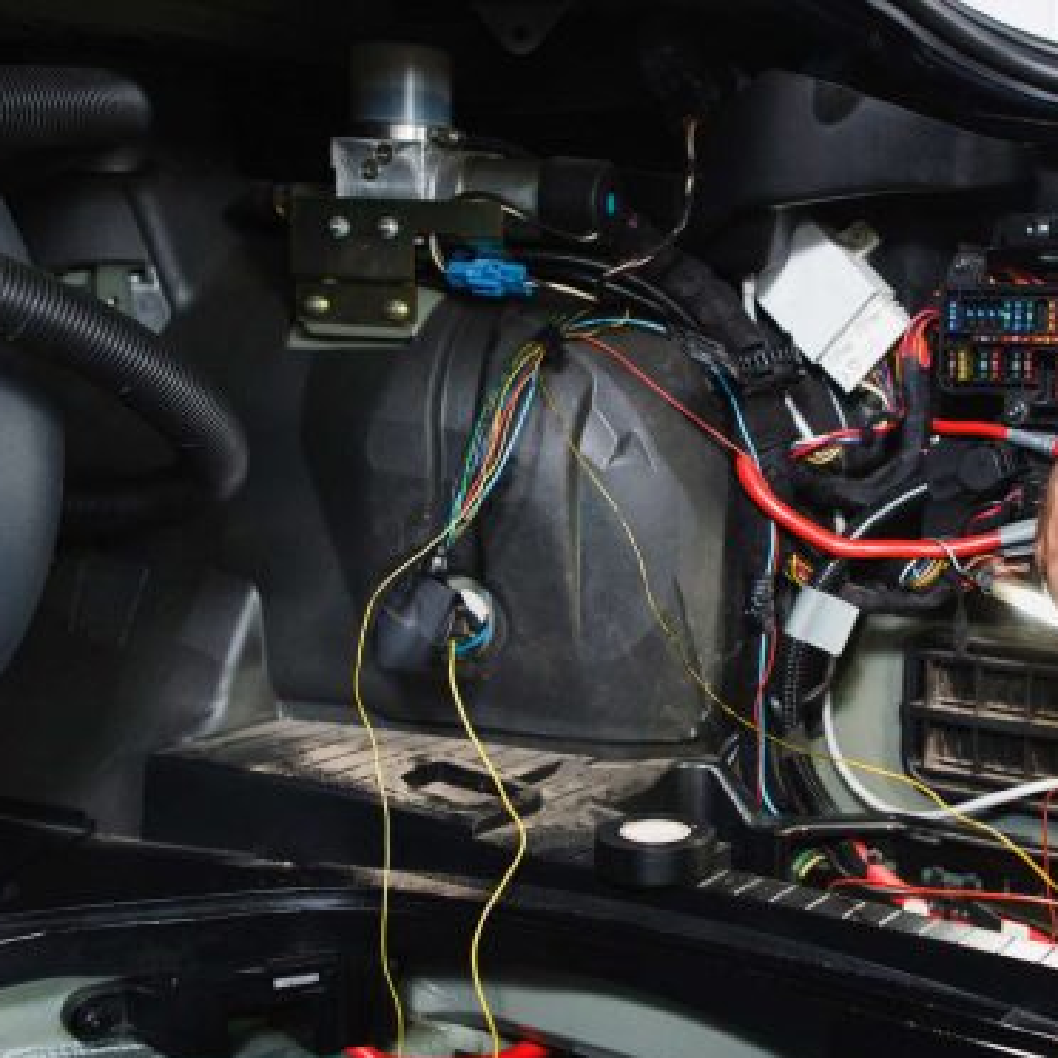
Straight-line distance, the yellow wire @ [905, 777] to the white wire @ [920, 814]? No need to be exact.

approx. 2 centimetres

Estimate the true distance between the blue wire @ [755, 453] and the spot at [442, 268]. No need to be exact.

approx. 18 centimetres

does the blue wire @ [755, 453] exceed 90 centimetres in distance from the camera

yes

How far are the spot at [550, 592] and the spot at [396, 140] from each other? No need to be exact.

approx. 24 centimetres

Quick one: depth of the yellow wire @ [905, 777]? No need to be exact.

approx. 106 centimetres

Quick one: depth of the white wire @ [920, 814]? No need to be exact.

approx. 105 centimetres

how far away is the spot at [396, 140] from the camera in this shot
No need to be exact.

approx. 109 centimetres

